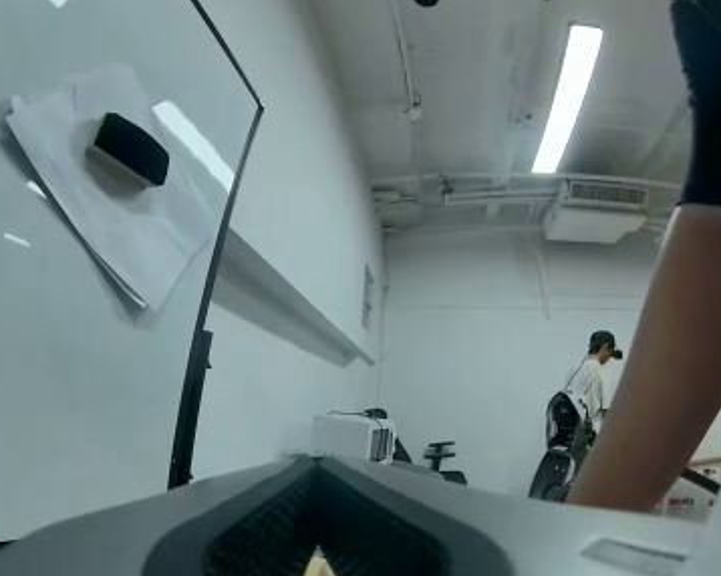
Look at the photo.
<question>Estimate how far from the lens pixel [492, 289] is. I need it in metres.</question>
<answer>3.38 m</answer>
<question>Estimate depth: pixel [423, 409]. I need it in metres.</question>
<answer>3.08 m</answer>
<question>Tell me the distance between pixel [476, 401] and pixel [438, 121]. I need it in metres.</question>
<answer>2.75 m</answer>
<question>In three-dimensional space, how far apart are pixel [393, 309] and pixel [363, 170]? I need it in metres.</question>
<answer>1.60 m</answer>
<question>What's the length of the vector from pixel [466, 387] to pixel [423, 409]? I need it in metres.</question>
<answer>0.51 m</answer>
